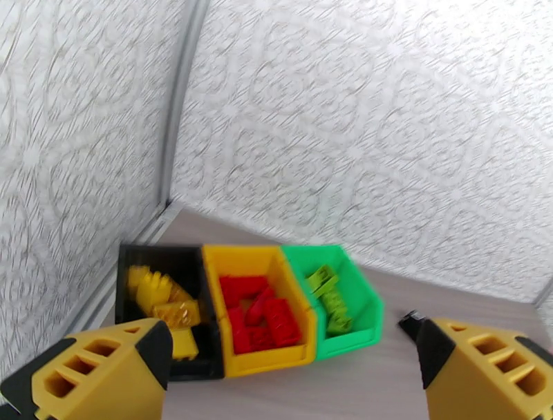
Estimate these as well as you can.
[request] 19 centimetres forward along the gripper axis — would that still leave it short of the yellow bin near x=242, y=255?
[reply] Yes.
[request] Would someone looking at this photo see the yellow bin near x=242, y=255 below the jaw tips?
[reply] No.
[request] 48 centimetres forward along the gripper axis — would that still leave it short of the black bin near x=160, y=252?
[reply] No.
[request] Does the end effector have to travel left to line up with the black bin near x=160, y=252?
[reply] Yes.
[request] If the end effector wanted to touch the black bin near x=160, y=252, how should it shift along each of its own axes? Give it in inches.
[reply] 6.6 to the left, 5.4 down, 9.4 forward
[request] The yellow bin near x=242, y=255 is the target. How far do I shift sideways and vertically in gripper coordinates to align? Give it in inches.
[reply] 2.4 to the left, 6.7 down
